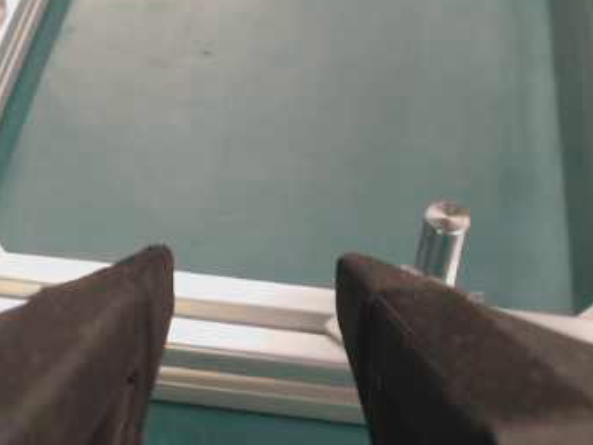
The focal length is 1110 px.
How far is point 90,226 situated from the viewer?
1.306 feet

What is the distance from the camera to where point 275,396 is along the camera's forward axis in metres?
0.340

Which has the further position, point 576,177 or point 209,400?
point 576,177

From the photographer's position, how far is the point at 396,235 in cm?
40.5

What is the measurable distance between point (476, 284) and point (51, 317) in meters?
0.295

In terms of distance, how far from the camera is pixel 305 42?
18.84 inches

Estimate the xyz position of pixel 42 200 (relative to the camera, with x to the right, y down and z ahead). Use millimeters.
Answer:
(-93, -8, 405)

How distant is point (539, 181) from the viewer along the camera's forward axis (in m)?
0.429

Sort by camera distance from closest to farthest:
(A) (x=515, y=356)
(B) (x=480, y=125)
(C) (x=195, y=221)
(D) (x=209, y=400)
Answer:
(A) (x=515, y=356) < (D) (x=209, y=400) < (C) (x=195, y=221) < (B) (x=480, y=125)

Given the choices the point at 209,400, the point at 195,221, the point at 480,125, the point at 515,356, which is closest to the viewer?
the point at 515,356

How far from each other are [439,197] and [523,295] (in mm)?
52

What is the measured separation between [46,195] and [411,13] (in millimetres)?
189

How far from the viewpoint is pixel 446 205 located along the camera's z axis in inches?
12.51

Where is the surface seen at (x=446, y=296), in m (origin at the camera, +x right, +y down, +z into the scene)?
(0.016, 0.008, 0.122)

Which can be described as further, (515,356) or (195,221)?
(195,221)

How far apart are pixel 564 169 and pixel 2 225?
21.3cm

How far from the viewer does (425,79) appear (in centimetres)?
46.7

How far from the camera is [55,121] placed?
1.427 ft

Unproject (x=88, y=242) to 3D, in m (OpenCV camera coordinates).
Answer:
(-0.074, 0.007, 0.393)

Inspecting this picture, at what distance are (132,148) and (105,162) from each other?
0.013 m

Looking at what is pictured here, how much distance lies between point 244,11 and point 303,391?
211 mm

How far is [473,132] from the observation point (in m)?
0.445

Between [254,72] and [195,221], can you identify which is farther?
[254,72]
